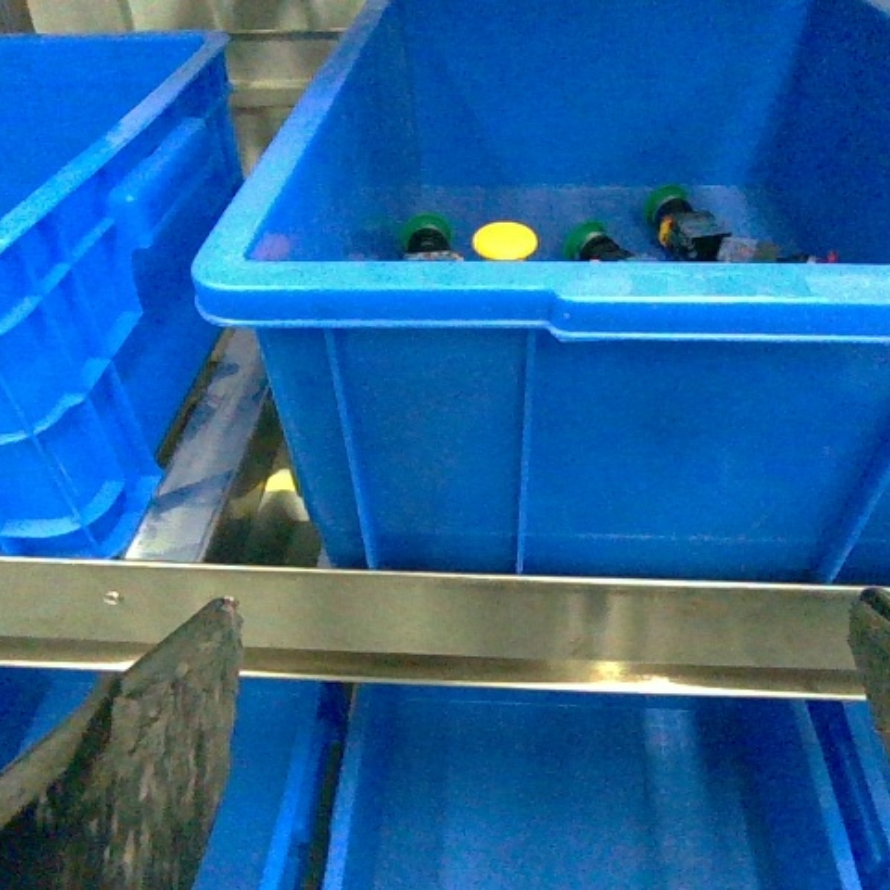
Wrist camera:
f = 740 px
(1) How far ahead, along the approach direction, is the yellow button at pixel x=499, y=240 from the gripper fingers?
1: 0.25 m
2: 0.44 m
Solution: 2: 0.44 m
(2) How far ahead, along the approach direction, is the bin at pixel x=788, y=421 from the gripper fingers?
1: 0.23 m
2: 0.54 m
3: 0.35 m
4: 0.15 m
Solution: 4: 0.15 m
(3) How far do I need to slide sideways to line up with the bin at pixel x=788, y=421?
1: right: 0.11 m
2: left: 0.11 m
Solution: 1: right: 0.11 m
